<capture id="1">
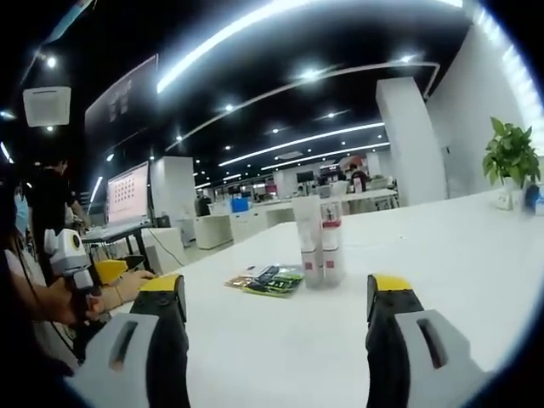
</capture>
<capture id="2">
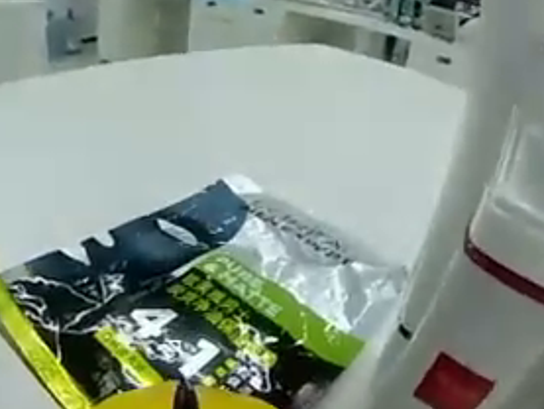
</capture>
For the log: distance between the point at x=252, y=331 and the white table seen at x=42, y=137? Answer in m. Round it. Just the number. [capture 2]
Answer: 0.2
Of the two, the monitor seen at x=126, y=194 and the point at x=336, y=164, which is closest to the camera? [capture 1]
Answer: monitor seen at x=126, y=194
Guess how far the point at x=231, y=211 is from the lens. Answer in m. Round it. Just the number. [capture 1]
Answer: 3.3
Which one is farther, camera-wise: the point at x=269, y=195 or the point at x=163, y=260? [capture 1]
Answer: point at x=269, y=195
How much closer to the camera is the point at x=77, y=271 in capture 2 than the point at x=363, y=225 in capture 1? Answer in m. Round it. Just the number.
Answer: 0.6
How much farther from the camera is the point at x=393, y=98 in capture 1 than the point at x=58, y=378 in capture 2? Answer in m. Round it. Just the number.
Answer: 1.9
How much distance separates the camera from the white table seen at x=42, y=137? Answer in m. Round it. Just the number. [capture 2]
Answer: 0.3
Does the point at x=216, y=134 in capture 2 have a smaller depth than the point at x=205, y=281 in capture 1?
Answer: Yes.
